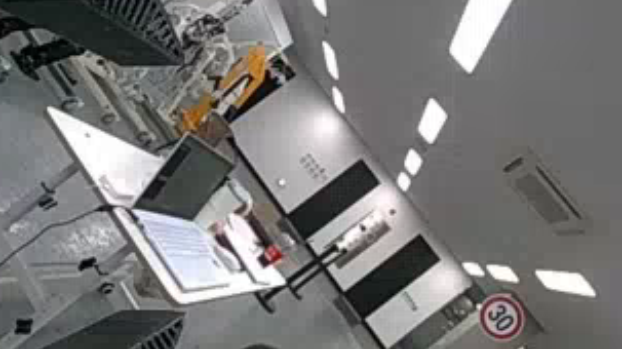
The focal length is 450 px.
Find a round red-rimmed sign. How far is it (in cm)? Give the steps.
Location: (503, 315)
Opposite edges: (485, 300), (518, 334)
Span in the image = √((518 − 485)² + (334 − 300)²) = 47 px
Physical span ≈ 47.8 cm
Depth = focal length × physical span / span in the image = 450 × 47.8 / 47 = 457.7 cm
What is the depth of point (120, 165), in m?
1.230
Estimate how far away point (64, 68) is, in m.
3.547
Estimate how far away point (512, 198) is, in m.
4.925
